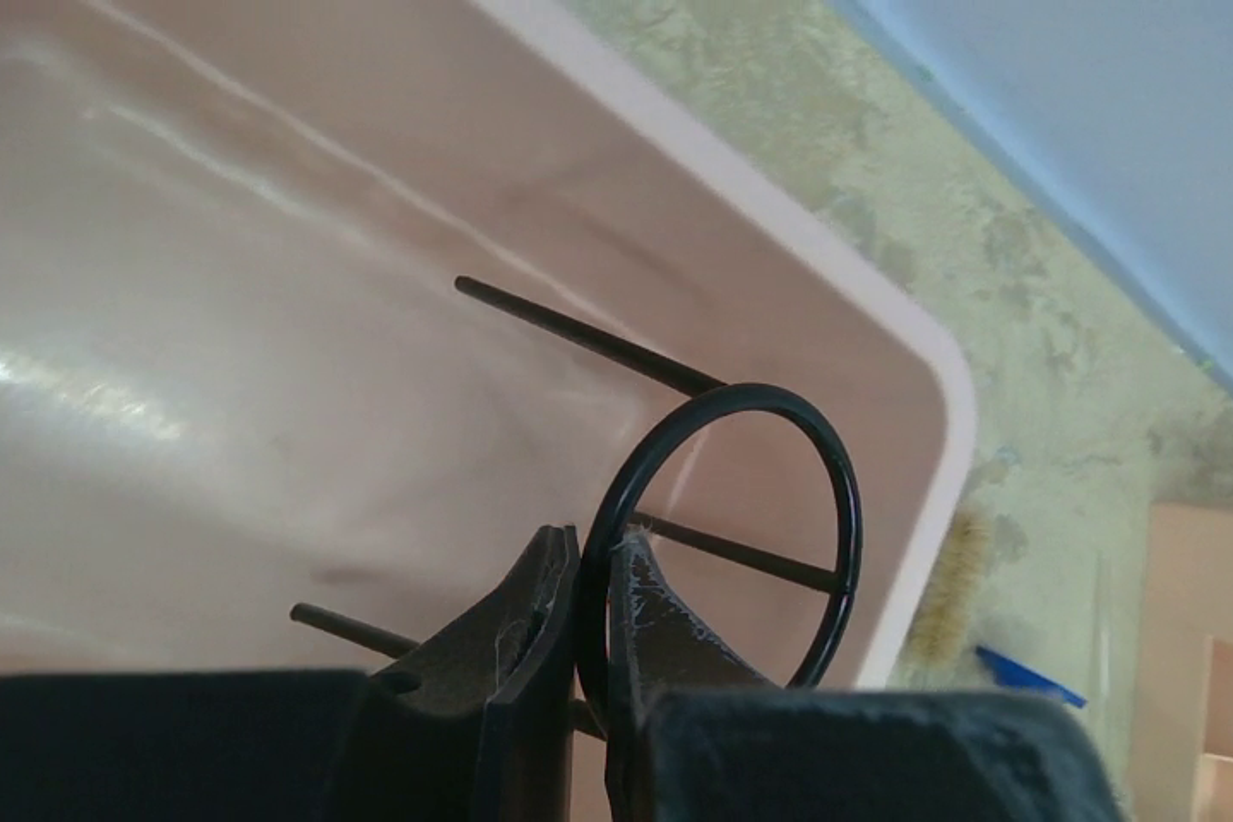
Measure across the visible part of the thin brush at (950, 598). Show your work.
Real size ≈ 9.0 cm
Opposite edges: (928, 666), (979, 515)
Apparent size = √((979 - 928)² + (666 - 515)²) = 159 px
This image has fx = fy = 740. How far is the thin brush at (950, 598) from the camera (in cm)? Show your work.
Distance = focal length · real size / apparent size = 740 · 9.0 / 159 = 41.9 cm
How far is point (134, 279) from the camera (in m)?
0.23
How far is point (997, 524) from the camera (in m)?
0.43
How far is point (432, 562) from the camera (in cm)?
27.5
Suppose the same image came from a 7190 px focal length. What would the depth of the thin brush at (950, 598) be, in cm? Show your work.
Distance = focal length · real size / apparent size = 7190 · 9.0 / 159 = 407.0 cm
